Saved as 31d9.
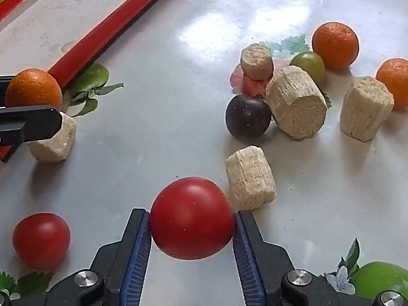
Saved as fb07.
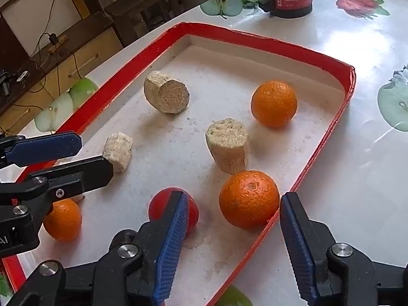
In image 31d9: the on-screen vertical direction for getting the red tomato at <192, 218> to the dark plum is up
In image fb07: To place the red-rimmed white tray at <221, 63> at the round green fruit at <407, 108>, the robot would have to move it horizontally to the right in the image.
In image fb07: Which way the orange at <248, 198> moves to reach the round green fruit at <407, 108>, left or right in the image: right.
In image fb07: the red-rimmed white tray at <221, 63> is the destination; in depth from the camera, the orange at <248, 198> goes farther
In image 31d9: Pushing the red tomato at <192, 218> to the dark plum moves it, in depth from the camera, farther
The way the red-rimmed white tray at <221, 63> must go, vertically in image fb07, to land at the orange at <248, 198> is down.
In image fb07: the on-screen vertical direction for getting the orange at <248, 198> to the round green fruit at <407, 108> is up
